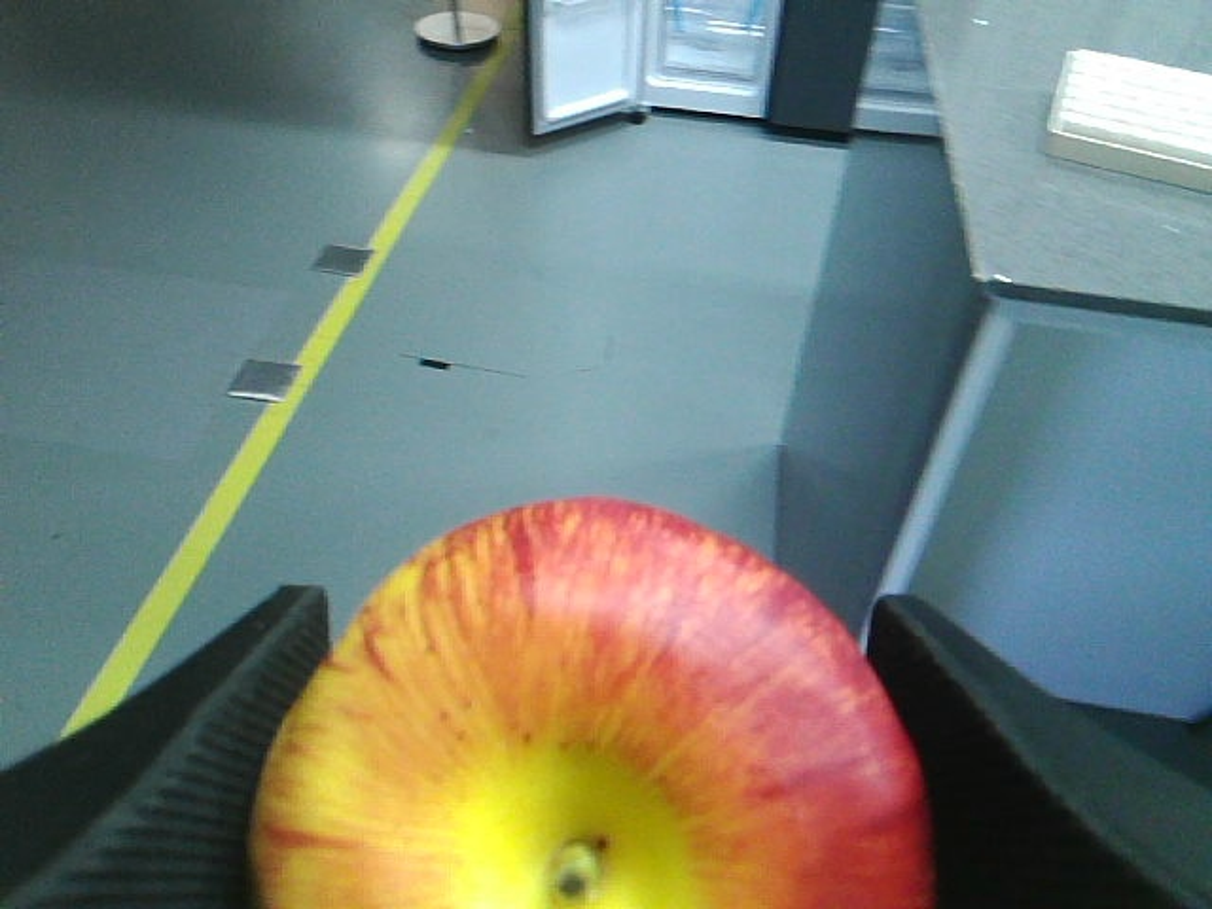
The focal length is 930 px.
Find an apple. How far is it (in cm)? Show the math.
Location: (588, 705)
Endpoints: (296, 703), (889, 703)
Size in pixels = 889 − 296 = 593 px
True size ≈ 5.9 cm
Distance from the camera = focal length × true size ÷ size in pixels = 930 × 5.9 ÷ 593 = 9.3 cm
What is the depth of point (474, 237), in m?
2.30
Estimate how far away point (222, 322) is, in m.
2.03
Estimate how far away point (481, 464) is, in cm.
174.9
